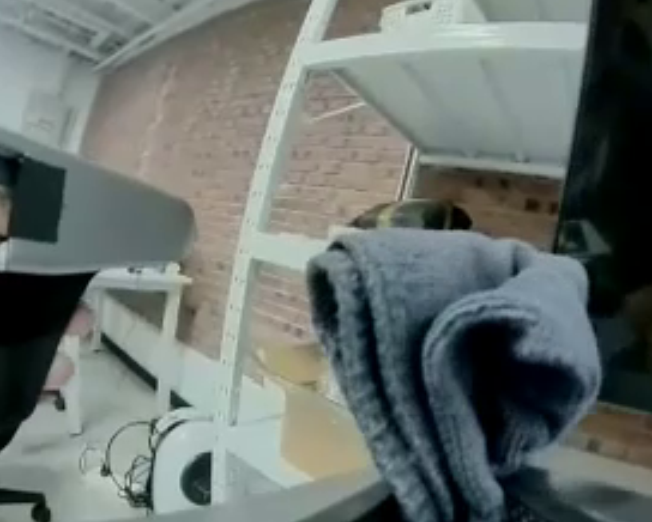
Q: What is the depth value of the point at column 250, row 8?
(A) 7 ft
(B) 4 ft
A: A
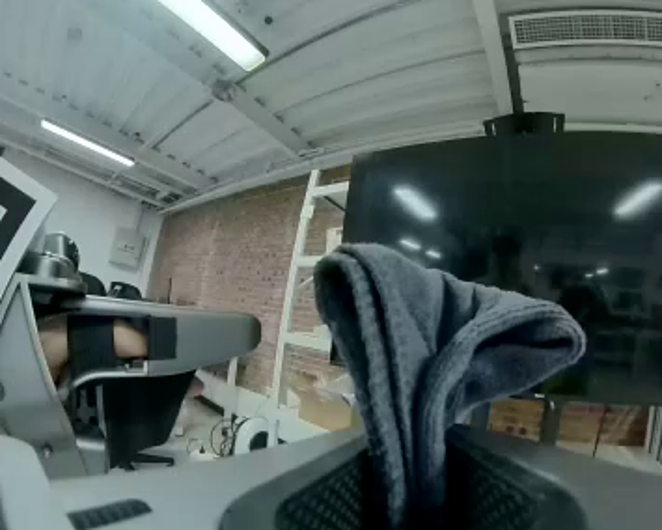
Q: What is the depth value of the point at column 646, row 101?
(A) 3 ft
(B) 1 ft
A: A
